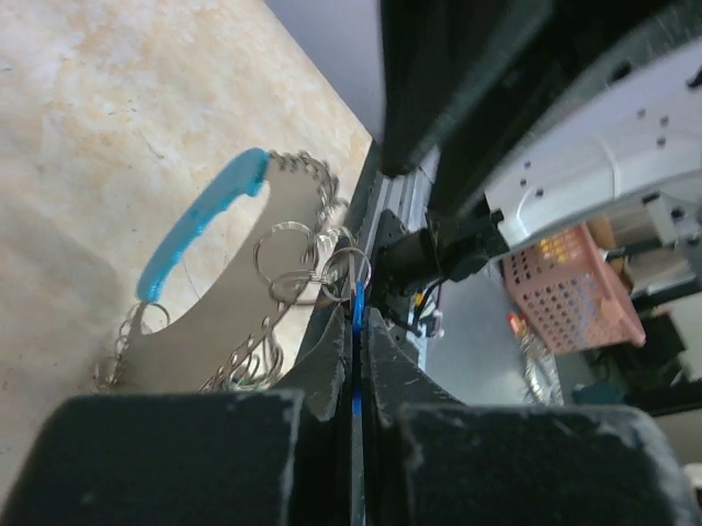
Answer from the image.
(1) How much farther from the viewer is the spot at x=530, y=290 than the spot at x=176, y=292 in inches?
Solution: 21.0 inches.
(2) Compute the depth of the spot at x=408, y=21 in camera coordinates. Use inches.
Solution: 5.5 inches.
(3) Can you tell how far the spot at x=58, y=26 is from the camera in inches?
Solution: 11.9 inches.
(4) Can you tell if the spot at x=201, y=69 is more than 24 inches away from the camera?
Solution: Nope.
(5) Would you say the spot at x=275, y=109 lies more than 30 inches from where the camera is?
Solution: Nope.
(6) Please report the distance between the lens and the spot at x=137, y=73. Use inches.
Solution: 13.5 inches.
